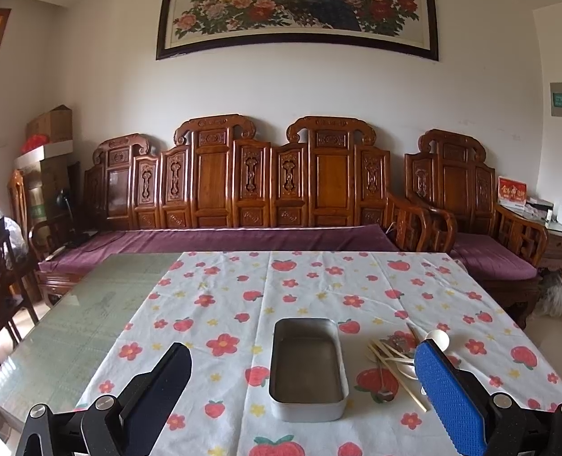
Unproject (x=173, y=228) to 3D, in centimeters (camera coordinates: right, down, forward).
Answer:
(-66.5, -0.9, 162.7)

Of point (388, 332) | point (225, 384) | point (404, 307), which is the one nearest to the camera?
point (225, 384)

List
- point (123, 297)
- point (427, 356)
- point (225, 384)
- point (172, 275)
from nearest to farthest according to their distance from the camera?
point (427, 356), point (225, 384), point (123, 297), point (172, 275)

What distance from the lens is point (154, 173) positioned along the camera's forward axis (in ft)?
5.35

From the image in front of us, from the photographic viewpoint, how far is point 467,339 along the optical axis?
484 millimetres

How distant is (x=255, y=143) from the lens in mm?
1565

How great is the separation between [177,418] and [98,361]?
0.25m

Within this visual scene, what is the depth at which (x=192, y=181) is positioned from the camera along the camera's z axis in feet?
5.29

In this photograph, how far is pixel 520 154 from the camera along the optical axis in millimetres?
1420

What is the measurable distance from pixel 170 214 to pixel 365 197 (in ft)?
3.88

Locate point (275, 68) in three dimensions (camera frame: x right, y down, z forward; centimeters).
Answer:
(-5.0, -97.2, 147.2)

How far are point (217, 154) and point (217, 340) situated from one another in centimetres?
127.2

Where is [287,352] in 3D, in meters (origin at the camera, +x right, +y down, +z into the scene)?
(0.011, 0.242, 0.501)

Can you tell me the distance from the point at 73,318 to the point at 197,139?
126.4 centimetres

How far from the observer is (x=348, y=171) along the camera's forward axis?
5.060 ft

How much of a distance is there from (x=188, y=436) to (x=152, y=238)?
132.0 centimetres

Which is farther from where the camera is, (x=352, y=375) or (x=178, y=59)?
(x=178, y=59)

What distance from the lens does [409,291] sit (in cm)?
69.8

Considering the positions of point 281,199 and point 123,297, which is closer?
point 123,297

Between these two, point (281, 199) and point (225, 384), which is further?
point (281, 199)

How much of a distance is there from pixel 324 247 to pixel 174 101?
51.69 inches

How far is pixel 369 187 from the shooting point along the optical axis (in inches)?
60.66

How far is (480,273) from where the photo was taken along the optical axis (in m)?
0.98
